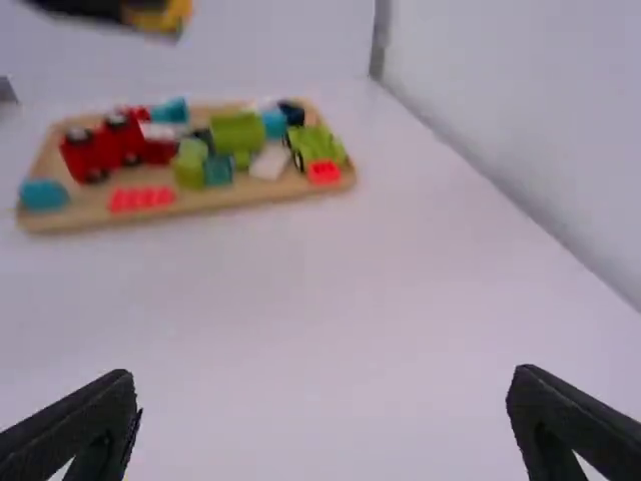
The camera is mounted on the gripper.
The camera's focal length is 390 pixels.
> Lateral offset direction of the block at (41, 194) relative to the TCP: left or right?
Looks like left.
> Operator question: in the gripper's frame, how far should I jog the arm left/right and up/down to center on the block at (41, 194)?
You'd move 11.6 in to the left and 2.3 in down.
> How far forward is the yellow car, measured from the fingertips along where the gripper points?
The yellow car is 7.0 in ahead.
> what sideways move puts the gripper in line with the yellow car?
3.4 in to the left, roughly.
